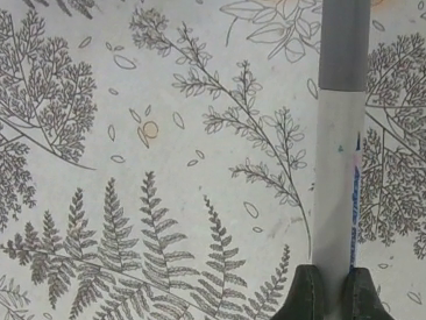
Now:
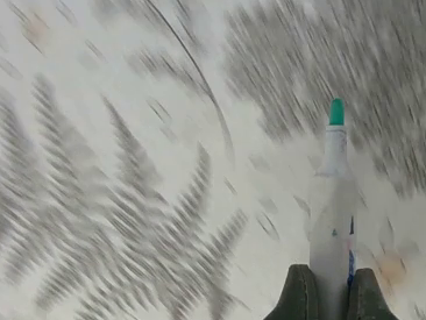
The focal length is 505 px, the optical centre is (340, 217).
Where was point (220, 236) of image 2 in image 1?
out of view
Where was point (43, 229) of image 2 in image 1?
[129, 299]
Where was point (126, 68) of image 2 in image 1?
[228, 173]
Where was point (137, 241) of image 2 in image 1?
[217, 317]
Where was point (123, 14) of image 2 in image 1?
[232, 130]
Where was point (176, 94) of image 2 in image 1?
[269, 200]
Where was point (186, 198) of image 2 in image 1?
[267, 285]
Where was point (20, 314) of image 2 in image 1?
out of view
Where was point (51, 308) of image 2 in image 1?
out of view
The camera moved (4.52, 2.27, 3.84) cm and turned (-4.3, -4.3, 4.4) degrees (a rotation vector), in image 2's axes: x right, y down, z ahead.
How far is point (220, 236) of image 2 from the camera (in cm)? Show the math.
In image 1: out of view, so can't triangulate
Depth by eye ~ 19.4 cm
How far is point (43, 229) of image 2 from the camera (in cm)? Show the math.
In image 1: (129, 299)
Lens distortion: small
Without the rotation = (129, 299) rotated by (4.3, 4.3, -4.4) degrees = (179, 273)
Shift in x = 179 - 43 = 136 px
Pixels from centre = 179 - 340 = -161 px
Depth = (focal length * move right - pixels from centre * move ahead) / shift = (505 * 4.52 - (-161) * 3.84) / 136 = (2282.6 - (-618.24)) / 136 = 2900.84 / 136 = 21.3 cm
